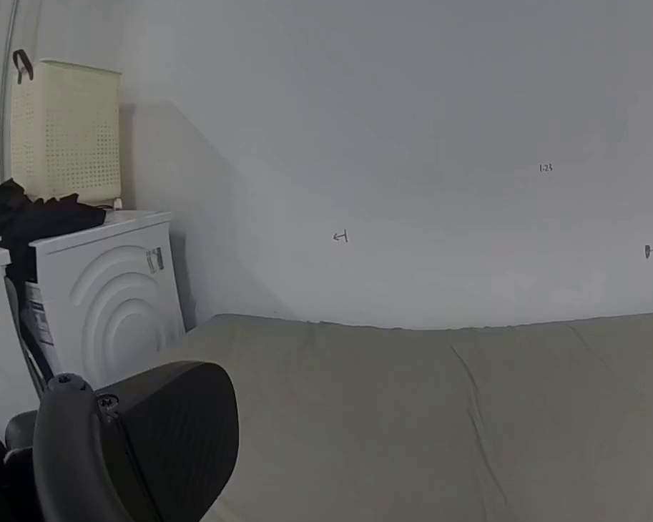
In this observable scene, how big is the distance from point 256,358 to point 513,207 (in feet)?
2.758

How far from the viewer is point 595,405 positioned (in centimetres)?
65.2

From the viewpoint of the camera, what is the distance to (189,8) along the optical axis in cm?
131.4

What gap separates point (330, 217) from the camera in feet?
4.247

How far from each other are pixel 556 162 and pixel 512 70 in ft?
1.020

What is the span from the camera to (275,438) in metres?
0.746

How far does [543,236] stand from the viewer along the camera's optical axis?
42.64 inches

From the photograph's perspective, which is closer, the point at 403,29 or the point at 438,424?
the point at 438,424

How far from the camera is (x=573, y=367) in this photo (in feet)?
2.645

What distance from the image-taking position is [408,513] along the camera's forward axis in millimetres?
532

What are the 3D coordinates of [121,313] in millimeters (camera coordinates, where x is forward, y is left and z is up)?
(1162, 619, -179)

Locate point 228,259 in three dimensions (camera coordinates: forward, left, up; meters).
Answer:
(1.471, 0.353, -0.004)

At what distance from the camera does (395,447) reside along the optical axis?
2.244 feet

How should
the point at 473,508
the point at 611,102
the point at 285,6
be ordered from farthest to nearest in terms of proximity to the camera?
the point at 285,6 > the point at 611,102 > the point at 473,508

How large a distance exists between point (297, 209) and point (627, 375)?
1.050 metres

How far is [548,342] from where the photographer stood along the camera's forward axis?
94.9 cm

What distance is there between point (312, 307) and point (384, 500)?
0.859 meters

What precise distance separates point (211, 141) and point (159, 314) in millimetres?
603

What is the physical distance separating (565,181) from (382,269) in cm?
62.6

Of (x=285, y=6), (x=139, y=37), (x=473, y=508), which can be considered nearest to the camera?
(x=473, y=508)

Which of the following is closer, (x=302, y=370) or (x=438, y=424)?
(x=438, y=424)

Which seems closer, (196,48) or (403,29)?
(403,29)

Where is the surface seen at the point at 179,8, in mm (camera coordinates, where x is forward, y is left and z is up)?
(1329, 636, 890)
